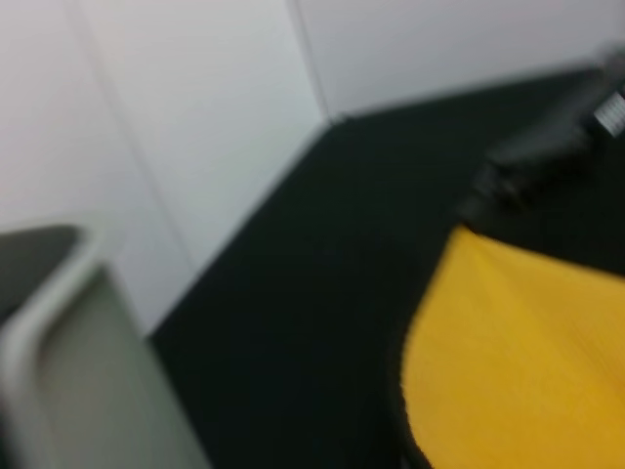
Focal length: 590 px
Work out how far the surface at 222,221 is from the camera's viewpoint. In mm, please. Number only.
641
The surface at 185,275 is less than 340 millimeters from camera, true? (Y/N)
N
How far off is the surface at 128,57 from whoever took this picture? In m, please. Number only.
0.551
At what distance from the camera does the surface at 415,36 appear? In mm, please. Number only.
796
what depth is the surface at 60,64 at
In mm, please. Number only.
486
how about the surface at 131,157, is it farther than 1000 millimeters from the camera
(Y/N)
N
